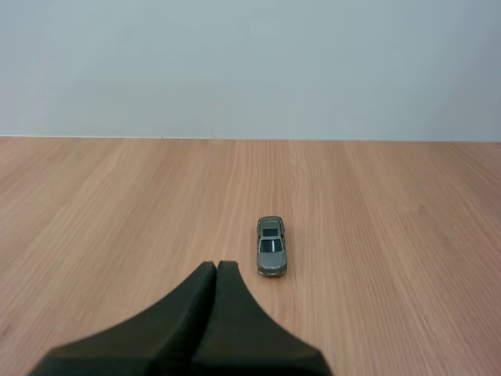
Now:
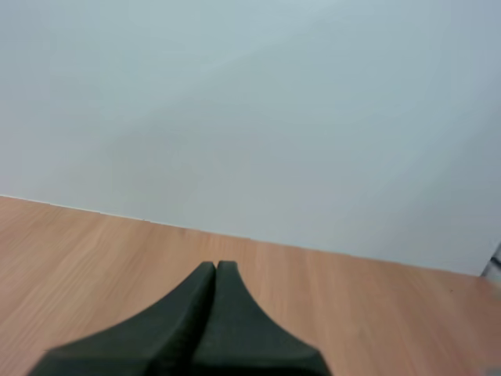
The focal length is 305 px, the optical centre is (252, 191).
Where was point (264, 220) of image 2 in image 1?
[293, 114]
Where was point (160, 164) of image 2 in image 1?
[165, 67]
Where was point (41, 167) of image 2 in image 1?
[44, 96]
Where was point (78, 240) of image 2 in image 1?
[97, 164]
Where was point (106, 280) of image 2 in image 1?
[131, 193]
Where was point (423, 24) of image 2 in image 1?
out of view
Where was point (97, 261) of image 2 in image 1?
[119, 179]
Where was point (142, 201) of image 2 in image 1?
[155, 116]
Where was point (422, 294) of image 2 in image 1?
[489, 167]
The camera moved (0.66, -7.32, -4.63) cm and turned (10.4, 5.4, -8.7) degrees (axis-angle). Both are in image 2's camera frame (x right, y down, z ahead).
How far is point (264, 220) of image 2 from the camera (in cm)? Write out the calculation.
Same point in image 1: (293, 114)
Lens distortion: small
Without the rotation = (293, 114) rotated by (-10.4, -5.4, 8.7) degrees = (270, 176)
Shift in y = 176 - 220 = -44 px
Pixels from centre = 176 - 191 = -15 px
Depth = (focal length · move down - pixels from centre · move ahead) / shift = (305 · (-7.32) - (-15) · (-4.63)) / (-44) = (-2232.6 - 69.45) / (-44) = -2302.05 / (-44) = 52.3 cm
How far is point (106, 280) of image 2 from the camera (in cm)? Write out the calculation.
Same point in image 1: (131, 193)
Lens distortion: small
Without the rotation = (131, 193) rotated by (-10.4, -5.4, 8.7) degrees = (91, 228)
Shift in y = 228 - 280 = -52 px
Pixels from centre = 228 - 191 = 37 px
Depth = (focal length · move down - pixels from centre · move ahead) / shift = (305 · (-7.32) - 37 · (-4.63)) / (-52) = (-2232.6 - (-171.31)) / (-52) = -2061.29 / (-52) = 39.6 cm
